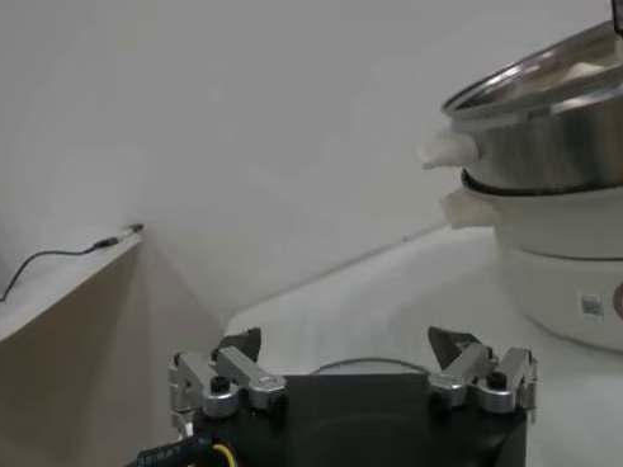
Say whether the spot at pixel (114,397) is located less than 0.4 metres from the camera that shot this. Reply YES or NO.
NO

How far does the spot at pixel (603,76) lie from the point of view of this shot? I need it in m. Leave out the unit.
0.234

